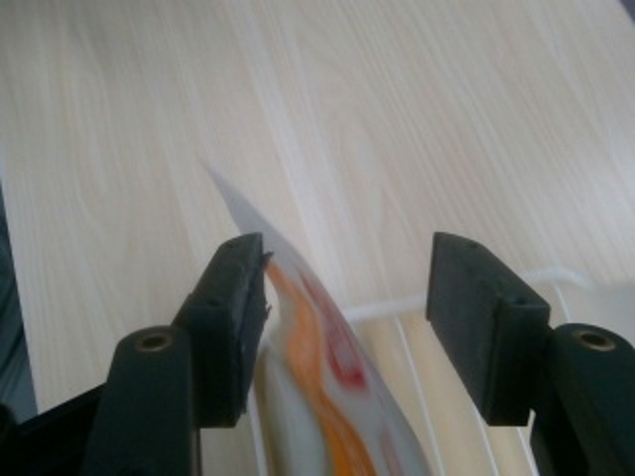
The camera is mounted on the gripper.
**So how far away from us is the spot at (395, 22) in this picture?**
It's 15.4 in away.

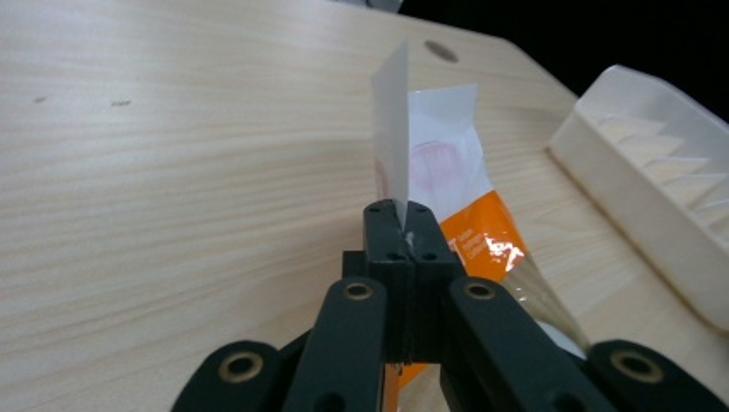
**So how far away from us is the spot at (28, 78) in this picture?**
It's 7.2 in away.

